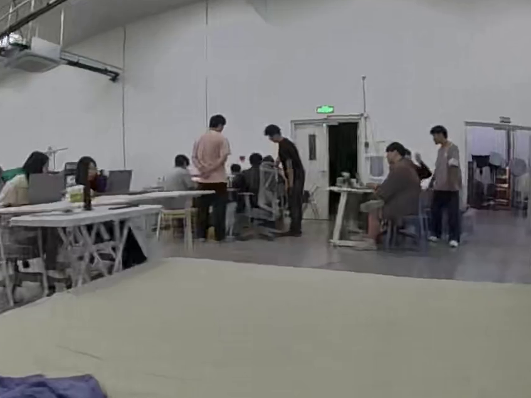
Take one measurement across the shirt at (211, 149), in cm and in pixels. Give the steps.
Actual span: about 70.8 cm
Opposite edges: (211, 129), (211, 182)
Span in the image = 182 - 129 = 53 px
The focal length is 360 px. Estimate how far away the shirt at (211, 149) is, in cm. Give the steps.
Depth = focal length * actual span / span in the image = 360 * 70.8 / 53 = 480.9 cm
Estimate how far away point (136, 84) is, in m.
8.083
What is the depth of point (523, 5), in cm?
470.8
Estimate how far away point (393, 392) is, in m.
0.564
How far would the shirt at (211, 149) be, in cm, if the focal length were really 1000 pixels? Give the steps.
Depth = focal length * actual span / span in the image = 1000 * 70.8 / 53 = 1335.8 cm
